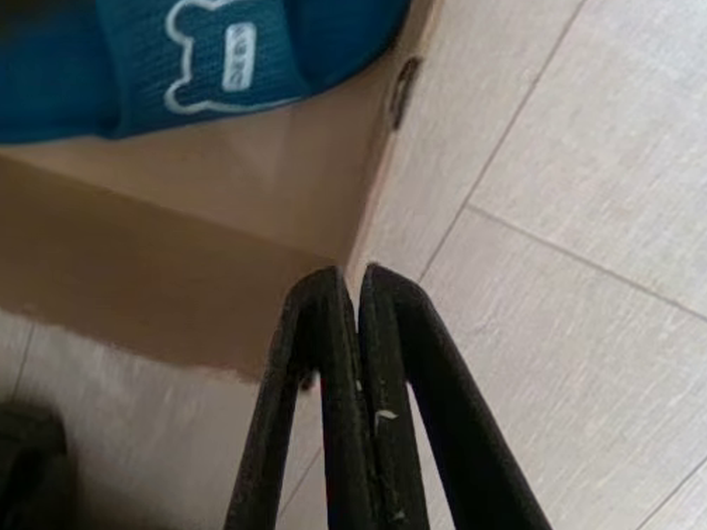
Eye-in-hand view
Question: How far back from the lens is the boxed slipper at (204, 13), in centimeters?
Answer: The depth is 38.7 centimeters.

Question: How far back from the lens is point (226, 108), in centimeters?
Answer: The depth is 42.2 centimeters.

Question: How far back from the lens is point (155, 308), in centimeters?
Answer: The depth is 44.1 centimeters.

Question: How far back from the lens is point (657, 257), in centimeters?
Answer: The depth is 48.1 centimeters.

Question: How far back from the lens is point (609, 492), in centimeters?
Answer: The depth is 56.1 centimeters.

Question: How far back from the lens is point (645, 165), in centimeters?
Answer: The depth is 45.9 centimeters.

